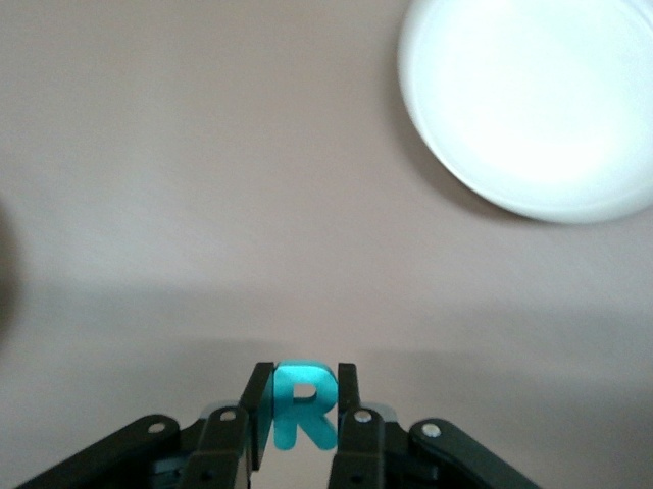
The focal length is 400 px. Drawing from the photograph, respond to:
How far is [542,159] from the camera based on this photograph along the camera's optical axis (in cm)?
26.8

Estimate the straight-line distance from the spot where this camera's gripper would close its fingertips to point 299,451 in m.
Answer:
0.125

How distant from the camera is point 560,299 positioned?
0.264m

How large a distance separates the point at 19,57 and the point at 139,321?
225mm

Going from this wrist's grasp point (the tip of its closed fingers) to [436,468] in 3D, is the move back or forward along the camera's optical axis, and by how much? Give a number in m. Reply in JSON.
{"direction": "back", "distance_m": 0.064}

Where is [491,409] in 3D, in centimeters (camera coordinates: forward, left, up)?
(26.1, -10.7, -10.7)

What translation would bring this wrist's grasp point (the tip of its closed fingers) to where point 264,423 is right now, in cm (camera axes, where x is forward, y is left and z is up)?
(-2.0, 1.3, -0.2)

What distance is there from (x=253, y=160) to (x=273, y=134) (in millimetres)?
24

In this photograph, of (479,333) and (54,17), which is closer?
(479,333)

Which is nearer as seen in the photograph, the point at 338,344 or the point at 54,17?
the point at 338,344

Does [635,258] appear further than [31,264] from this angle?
No

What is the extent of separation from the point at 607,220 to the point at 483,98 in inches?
4.67

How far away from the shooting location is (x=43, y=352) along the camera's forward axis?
28.0 cm

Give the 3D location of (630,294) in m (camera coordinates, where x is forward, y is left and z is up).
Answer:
(0.262, -0.201, -0.031)

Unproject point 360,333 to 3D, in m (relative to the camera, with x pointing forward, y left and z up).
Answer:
(0.269, -0.021, -0.058)

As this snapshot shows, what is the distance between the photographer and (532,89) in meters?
0.272

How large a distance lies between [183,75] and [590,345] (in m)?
0.344

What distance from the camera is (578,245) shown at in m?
0.267

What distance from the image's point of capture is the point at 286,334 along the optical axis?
272 millimetres

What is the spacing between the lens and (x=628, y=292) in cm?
26.3

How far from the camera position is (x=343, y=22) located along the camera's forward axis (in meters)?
0.291

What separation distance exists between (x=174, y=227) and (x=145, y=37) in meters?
0.150

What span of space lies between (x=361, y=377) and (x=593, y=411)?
0.153m

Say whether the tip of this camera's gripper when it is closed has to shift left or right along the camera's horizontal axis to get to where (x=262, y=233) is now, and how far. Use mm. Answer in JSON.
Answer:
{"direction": "left", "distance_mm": 37}

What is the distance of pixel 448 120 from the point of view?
267 millimetres
